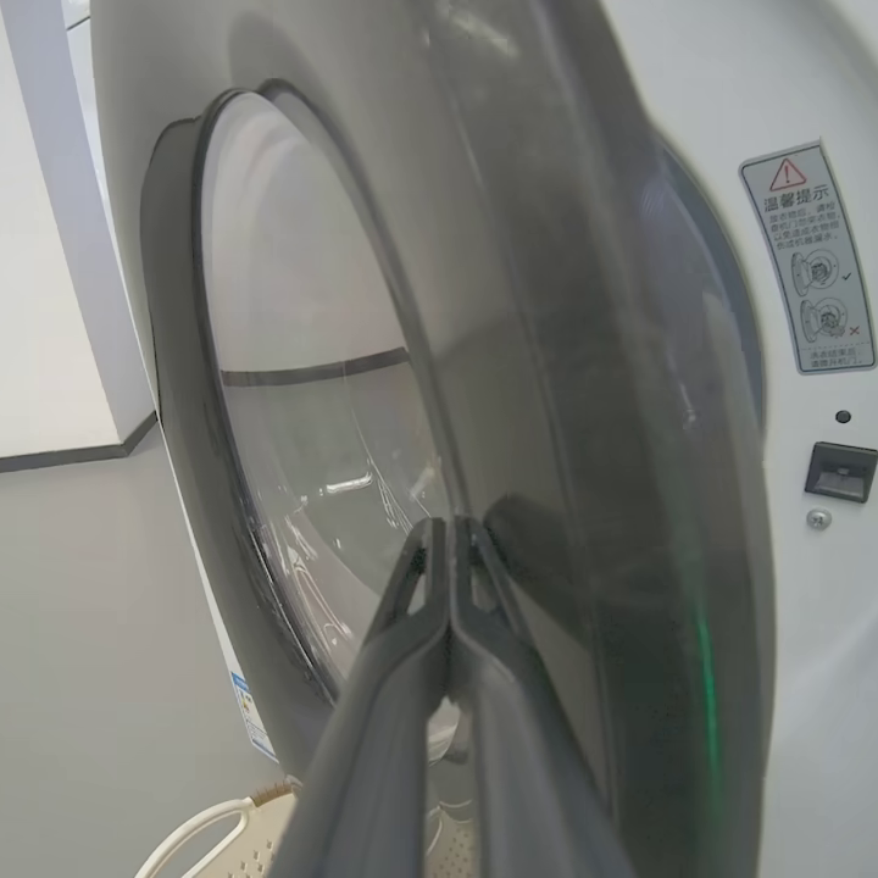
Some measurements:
[request] If the camera had to dodge the machine at (762, 327), which way should it dodge, right or left?
[reply] left
[request] Would cropping away the left half of the photo leave the machine at (762, 327) in it?
[reply] yes
